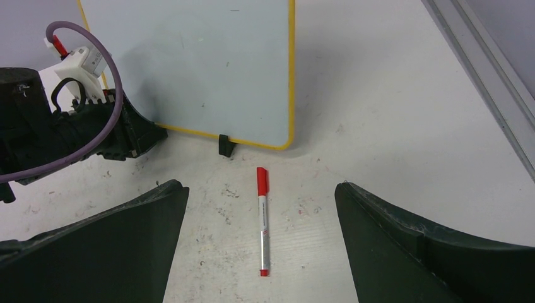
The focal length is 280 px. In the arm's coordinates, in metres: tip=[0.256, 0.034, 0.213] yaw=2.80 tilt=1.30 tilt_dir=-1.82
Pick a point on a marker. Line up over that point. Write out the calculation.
Marker: at (260, 170)
Going straight down, the gripper lands at: (315, 233)
Gap right in the picture ≈ -0.069 m
Gap up in the picture ≈ 0.086 m
Picture right, in the arm's axes = (cos(yaw), sin(yaw)) = (cos(2.80), sin(2.80)) = (-0.942, 0.335)
Picture up, in the arm's axes = (-sin(yaw), cos(yaw)) = (-0.335, -0.942)
Move = gap right × picture right + gap up × picture up = -0.069 × (-0.942, 0.335) + 0.086 × (-0.335, -0.942) = (0.036, -0.104) m
Target = tip + move = (0.256, 0.034) + (0.036, -0.104) = (0.292, -0.070) m
Length of the move = √(0.036² + (-0.104)²) = 0.110 m
Lined up to begin with (within 0.02 m)? 0.110 ≥ 0.02, so no
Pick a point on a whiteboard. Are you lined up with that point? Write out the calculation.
Whiteboard: at (201, 52)
Going straight down, the gripper lands at: (315, 233)
Gap right in the picture ≈ -0.115 m
Gap up in the picture ≈ 0.216 m
Picture right, in the arm's axes = (cos(yaw), sin(yaw)) = (cos(2.80), sin(2.80)) = (-0.942, 0.335)
Picture up, in the arm's axes = (-sin(yaw), cos(yaw)) = (-0.335, -0.942)
Move = gap right × picture right + gap up × picture up = -0.115 × (-0.942, 0.335) + 0.216 × (-0.335, -0.942) = (0.036, -0.242) m
Target = tip + move = (0.256, 0.034) + (0.036, -0.242) = (0.292, -0.208) m
Length of the move = √(0.036² + (-0.242)²) = 0.245 m
Lined up (within 0.02 m)? 0.245 ≥ 0.02, so no
